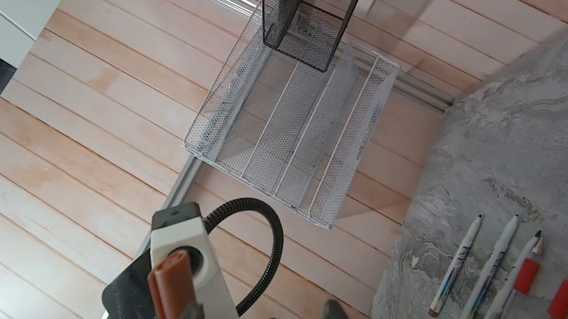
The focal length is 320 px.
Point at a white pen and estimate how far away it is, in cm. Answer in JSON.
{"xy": [464, 246], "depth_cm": 40.8}
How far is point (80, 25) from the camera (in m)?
0.809
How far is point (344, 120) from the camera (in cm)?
67.0
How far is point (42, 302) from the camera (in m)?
0.671
